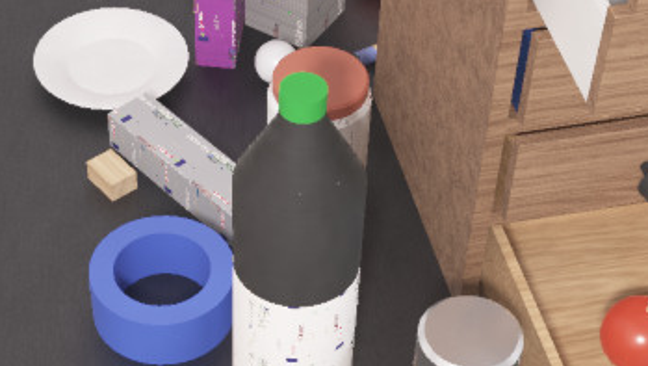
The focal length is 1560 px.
(1) Find which of the spot at x=522, y=17 and the box near x=175, y=160 lies farther from the camera.
Solution: My answer is the box near x=175, y=160.
(2) Given 3 feet, is the spot at x=23, y=287 nearer the camera than that?
Solution: nope
(3) From this vantage point, how far off is the spot at x=121, y=8? A rough figure will do.
Solution: The depth is 5 feet.
(4) How far back from the lens is the spot at x=470, y=277? A rough figure will do.
Solution: Its depth is about 4 feet.
(5) Tell me the distance from the viewpoint to the spot at x=158, y=240. A rough figure will do.
Solution: 4 feet from the camera.
(6) Need depth of the spot at x=446, y=30 from the camera. A rough figure will do.
Solution: That's 4 feet.
